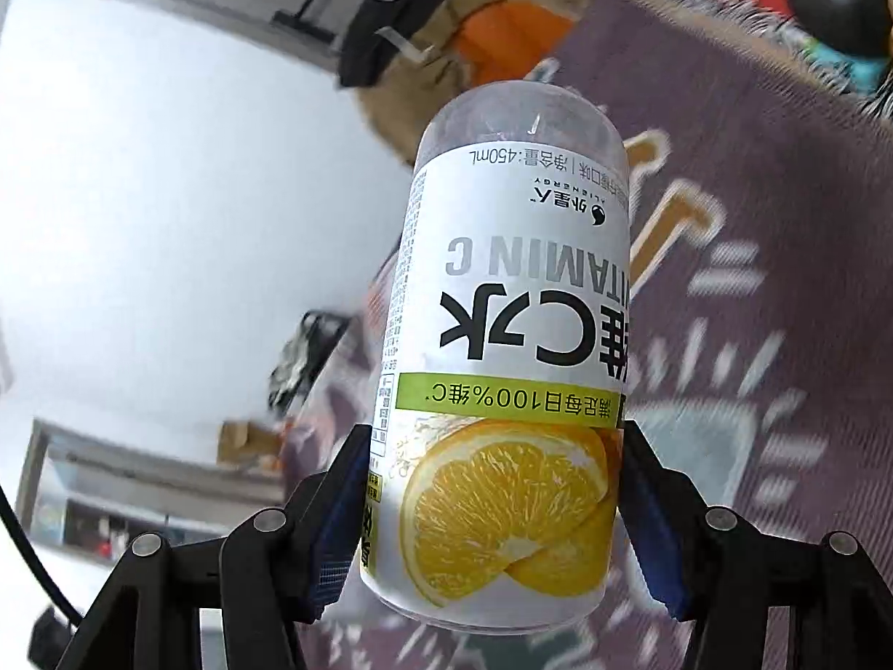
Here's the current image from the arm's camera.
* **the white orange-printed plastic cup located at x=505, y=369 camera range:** 9 cm
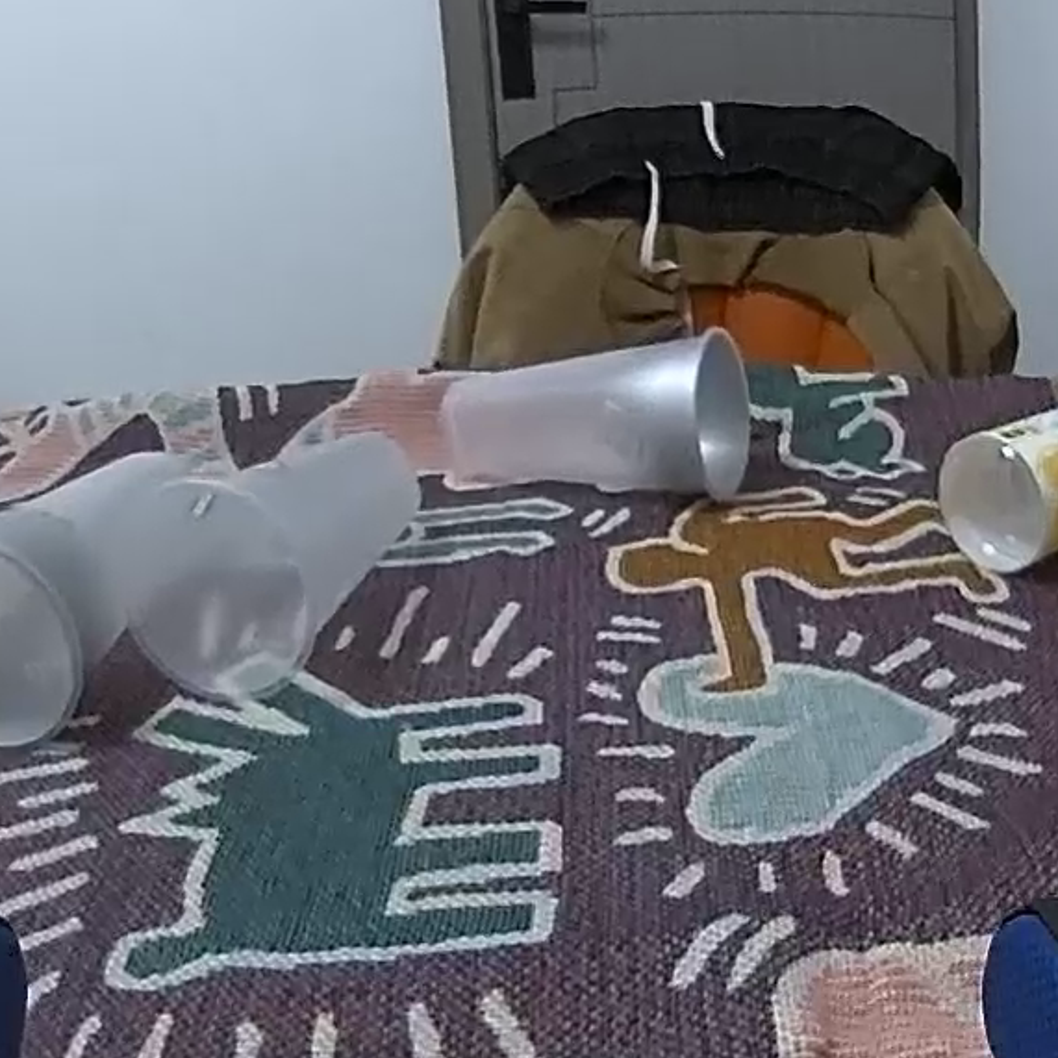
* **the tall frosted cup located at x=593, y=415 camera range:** 55 cm
